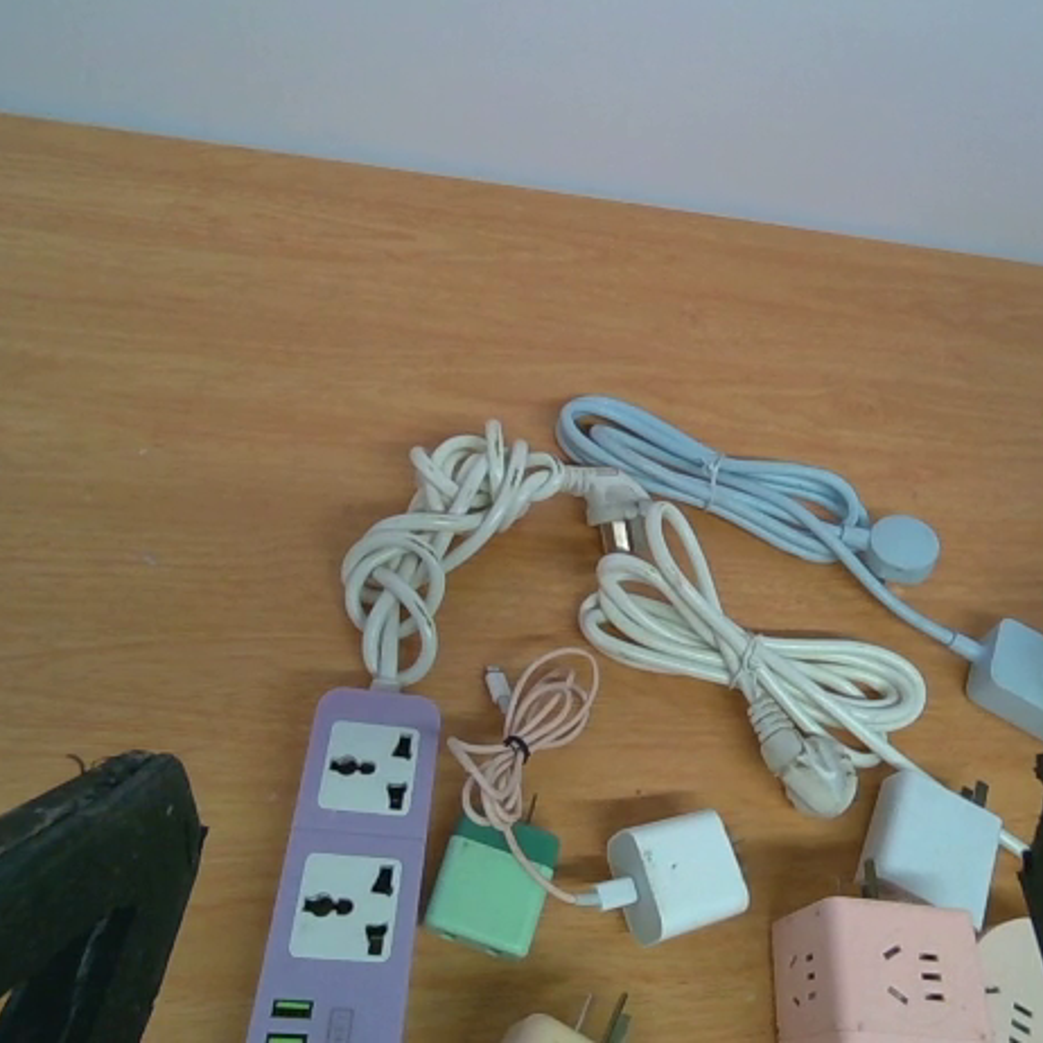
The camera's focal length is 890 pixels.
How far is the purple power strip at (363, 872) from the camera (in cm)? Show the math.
Real size ≈ 4.7 cm
Endpoints: (285, 863), (420, 879)
Size in pixels = √((420 − 285)² + (879 − 863)²) = 136 px
Depth = focal length × real size ÷ size in pixels = 890 × 4.7 ÷ 136 = 30.8 cm
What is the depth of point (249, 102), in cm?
54.9
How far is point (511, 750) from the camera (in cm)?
34.8
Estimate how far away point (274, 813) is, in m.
0.345
